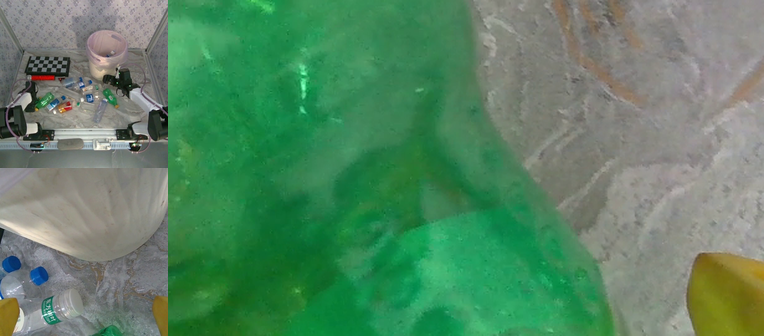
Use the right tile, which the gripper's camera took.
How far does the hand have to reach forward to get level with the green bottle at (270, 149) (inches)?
approx. 0.2 inches
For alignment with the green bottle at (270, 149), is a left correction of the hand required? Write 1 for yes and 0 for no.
1
